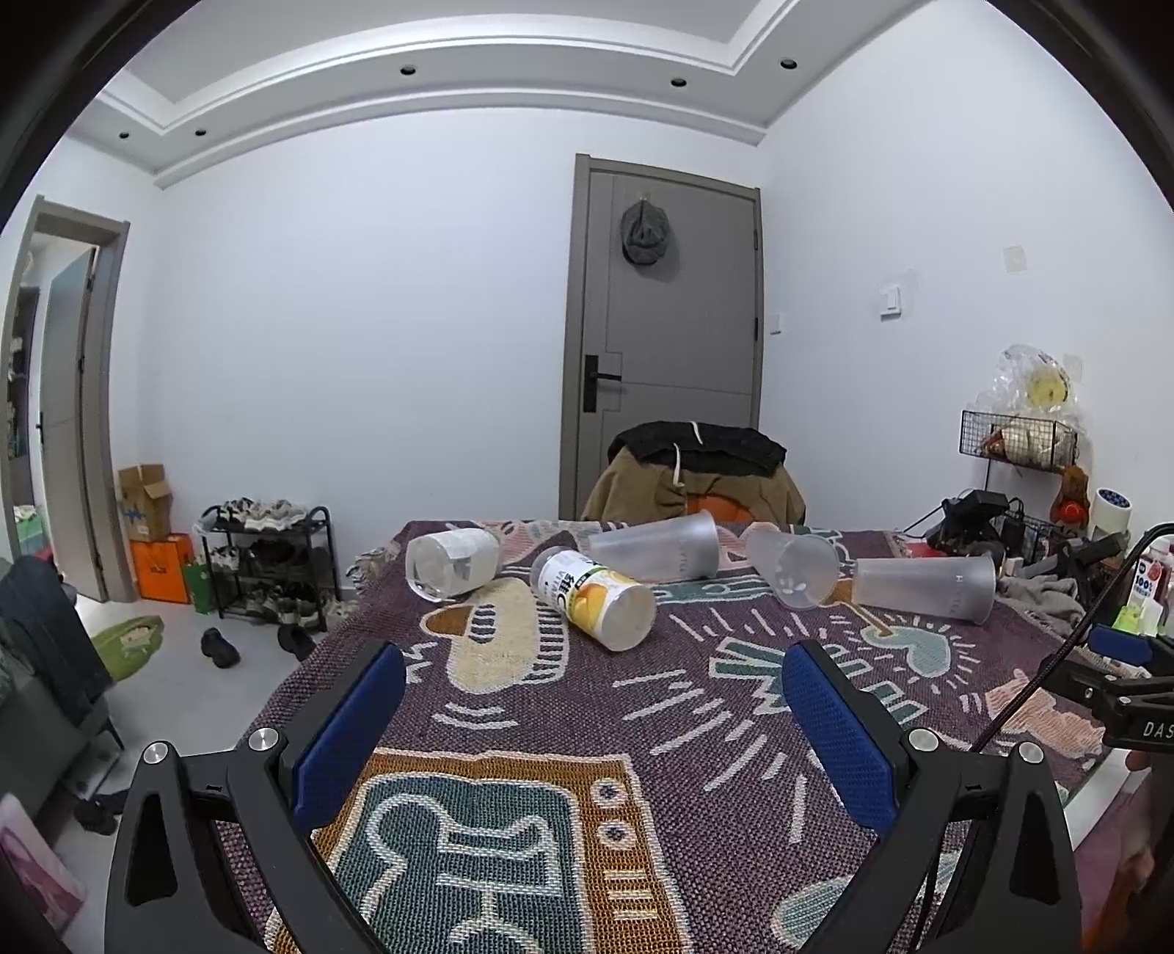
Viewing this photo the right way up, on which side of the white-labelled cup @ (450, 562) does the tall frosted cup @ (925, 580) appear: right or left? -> right
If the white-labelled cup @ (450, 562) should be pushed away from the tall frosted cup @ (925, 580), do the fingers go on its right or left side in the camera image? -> right
